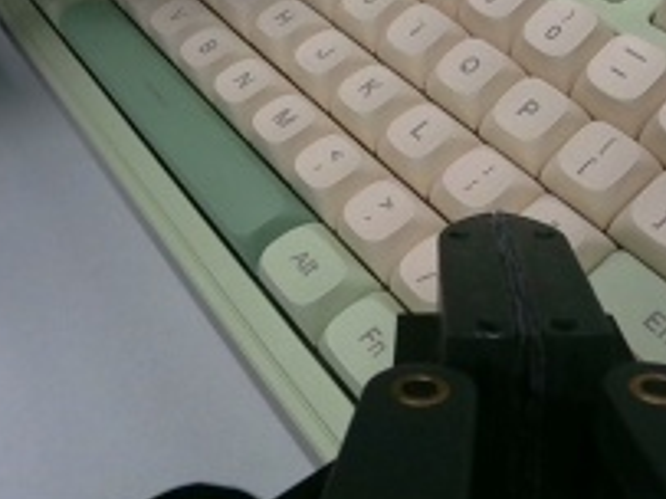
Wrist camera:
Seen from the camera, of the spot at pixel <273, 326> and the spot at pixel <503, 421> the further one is the spot at pixel <273, 326>.
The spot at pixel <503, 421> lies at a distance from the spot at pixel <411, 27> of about 12 centimeters.
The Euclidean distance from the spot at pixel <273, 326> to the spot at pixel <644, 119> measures 9 centimeters.
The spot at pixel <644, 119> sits 14 centimeters from the camera.
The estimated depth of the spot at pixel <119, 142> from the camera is 19 centimeters.
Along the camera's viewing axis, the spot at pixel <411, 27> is 17 centimeters out.
